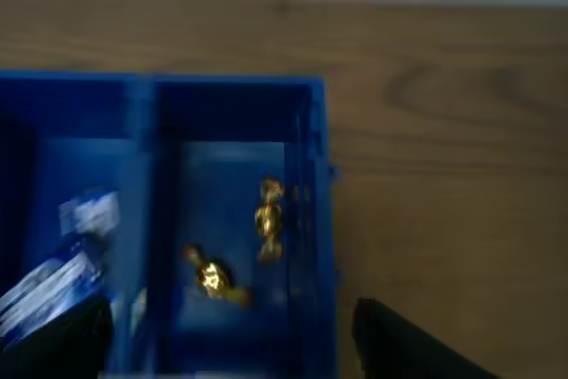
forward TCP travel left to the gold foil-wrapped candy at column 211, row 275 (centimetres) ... 10
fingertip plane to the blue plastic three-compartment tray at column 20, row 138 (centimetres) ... 14
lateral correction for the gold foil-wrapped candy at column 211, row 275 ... left
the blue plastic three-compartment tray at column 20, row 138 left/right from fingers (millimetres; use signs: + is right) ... -146
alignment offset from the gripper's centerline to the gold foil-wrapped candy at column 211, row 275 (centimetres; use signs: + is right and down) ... (-2, 8)
